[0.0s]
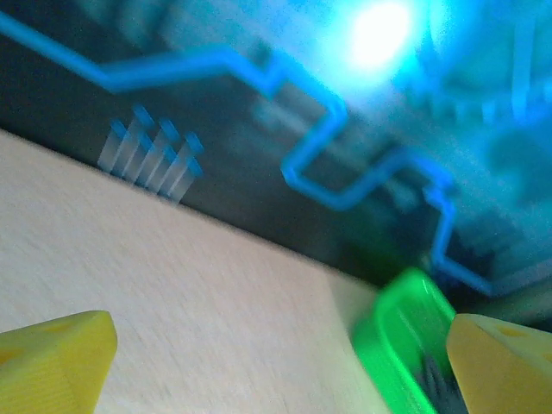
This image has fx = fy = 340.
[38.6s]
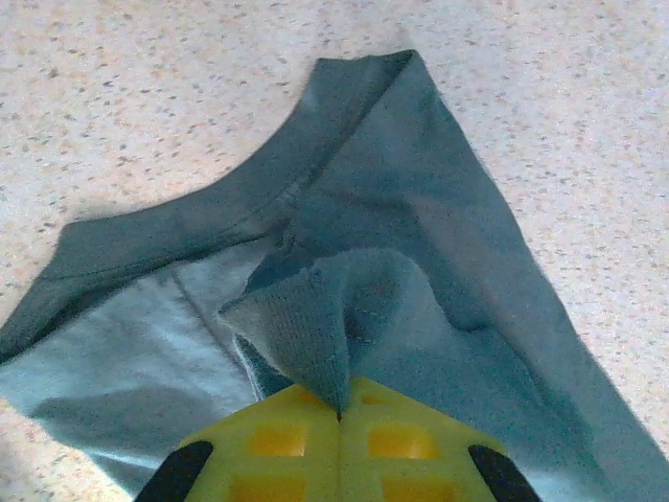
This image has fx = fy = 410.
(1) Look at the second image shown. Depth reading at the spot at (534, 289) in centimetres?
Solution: 25.3 centimeters
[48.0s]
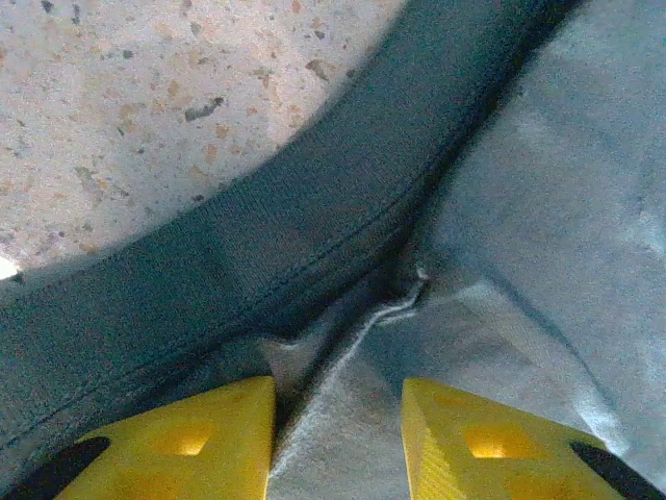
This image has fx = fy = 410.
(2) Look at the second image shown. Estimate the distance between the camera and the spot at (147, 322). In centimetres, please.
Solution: 19.1 centimeters
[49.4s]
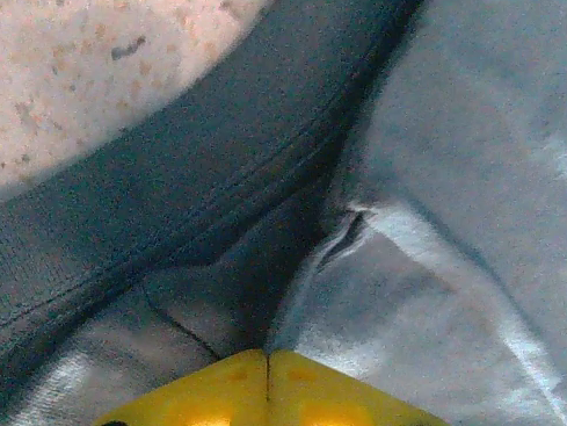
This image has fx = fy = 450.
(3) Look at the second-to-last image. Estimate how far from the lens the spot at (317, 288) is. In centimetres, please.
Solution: 9.1 centimeters
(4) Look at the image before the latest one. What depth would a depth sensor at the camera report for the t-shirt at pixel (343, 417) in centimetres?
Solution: 9.6 centimeters
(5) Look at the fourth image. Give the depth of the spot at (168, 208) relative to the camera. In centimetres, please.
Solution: 10.4 centimeters
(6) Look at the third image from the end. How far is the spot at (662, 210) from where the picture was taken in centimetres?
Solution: 27.8 centimeters
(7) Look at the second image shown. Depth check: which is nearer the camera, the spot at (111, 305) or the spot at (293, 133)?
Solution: The spot at (111, 305)
